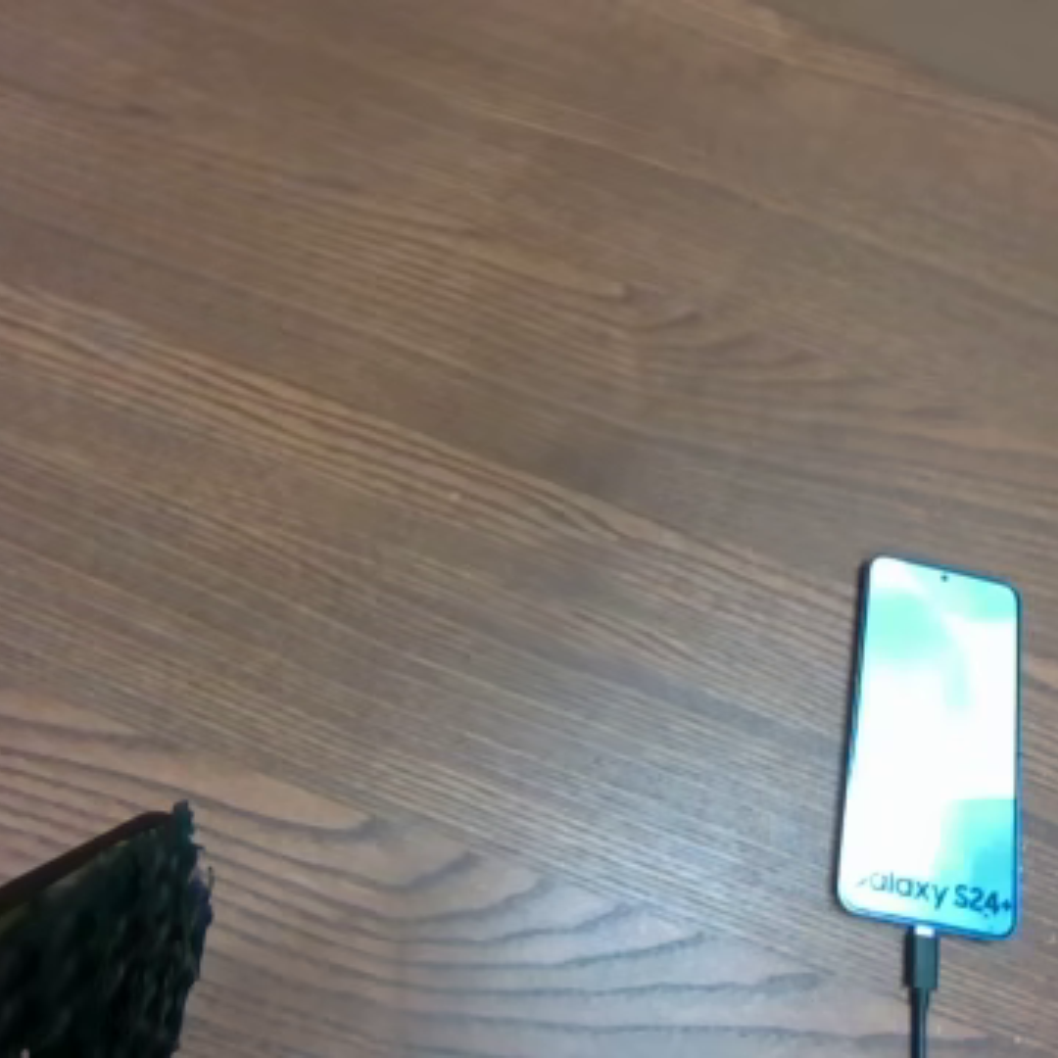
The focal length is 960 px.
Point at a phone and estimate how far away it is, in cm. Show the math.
Position in the image: (930, 803)
Endpoints: (928, 923), (931, 565)
Span in the image = sqrt((931 - 928)^2 + (923 - 565)^2) = 358 px
Real span: about 15.6 cm
Depth = focal length * real span / span in the image = 960 * 15.6 / 358 = 41.8 cm
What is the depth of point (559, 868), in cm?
36.9
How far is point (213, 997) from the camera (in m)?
0.332
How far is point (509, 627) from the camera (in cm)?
40.6
